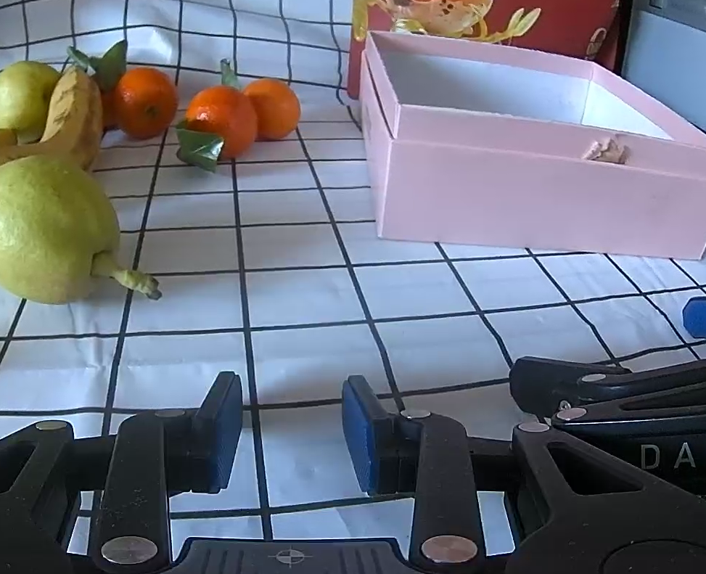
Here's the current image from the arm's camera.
Please report the distance between the lens and the large green pear at pixel (44, 240). No need to be exact. around 0.17 m
Please report the distance between the lens and the pink box at pixel (548, 204). No need to be exact. around 0.26 m
Please report the distance between the lens and point (6, 172). No need to be exact. around 0.17 m
Please report the distance between the lens and point (130, 406). No need to be exact. around 0.16 m
Please report the distance between the lens and point (641, 223). No need to be exact. around 0.26 m
